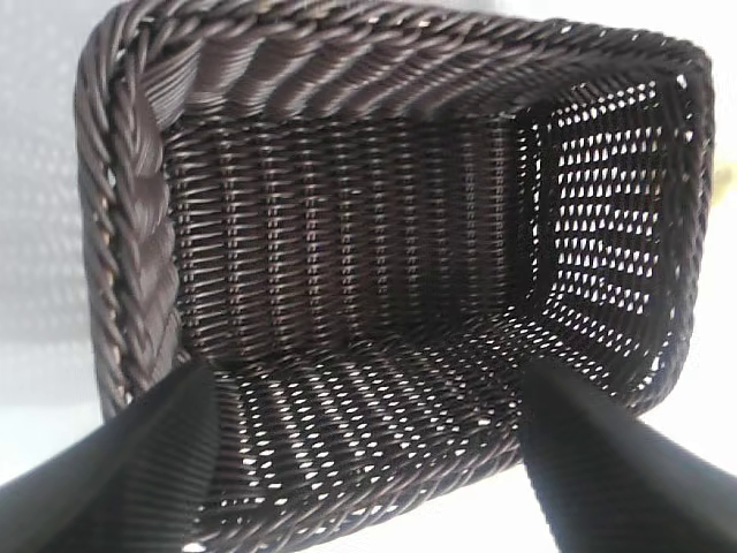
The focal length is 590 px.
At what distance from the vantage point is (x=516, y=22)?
0.215 metres

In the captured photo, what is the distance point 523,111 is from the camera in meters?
0.328

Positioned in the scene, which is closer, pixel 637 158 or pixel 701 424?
pixel 637 158

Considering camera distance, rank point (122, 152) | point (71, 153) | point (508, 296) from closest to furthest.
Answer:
point (122, 152) < point (71, 153) < point (508, 296)

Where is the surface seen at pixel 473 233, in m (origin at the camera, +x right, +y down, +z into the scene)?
(0.055, -0.016, 0.333)

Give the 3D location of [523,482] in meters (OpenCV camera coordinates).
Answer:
(0.101, 0.150, 0.408)

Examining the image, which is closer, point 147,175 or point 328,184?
point 147,175

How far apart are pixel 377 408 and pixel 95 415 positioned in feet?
0.411

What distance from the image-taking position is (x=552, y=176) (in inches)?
13.22

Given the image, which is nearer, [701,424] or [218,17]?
[218,17]

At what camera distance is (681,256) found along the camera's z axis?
0.275m

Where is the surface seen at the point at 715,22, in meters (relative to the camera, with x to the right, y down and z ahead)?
(0.245, -0.173, 0.433)

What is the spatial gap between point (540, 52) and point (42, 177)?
20.2cm

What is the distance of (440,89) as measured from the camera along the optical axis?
10.23 inches

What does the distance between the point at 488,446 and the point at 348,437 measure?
2.25 inches

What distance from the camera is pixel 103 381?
0.172m

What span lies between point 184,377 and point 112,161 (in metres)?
0.084

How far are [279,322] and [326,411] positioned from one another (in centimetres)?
5.2

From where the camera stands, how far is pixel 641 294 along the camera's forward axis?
294 millimetres

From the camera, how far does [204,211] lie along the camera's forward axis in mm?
262

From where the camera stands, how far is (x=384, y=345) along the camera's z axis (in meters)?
0.306

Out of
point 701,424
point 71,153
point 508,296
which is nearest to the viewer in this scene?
point 71,153

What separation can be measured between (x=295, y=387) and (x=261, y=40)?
15.4cm
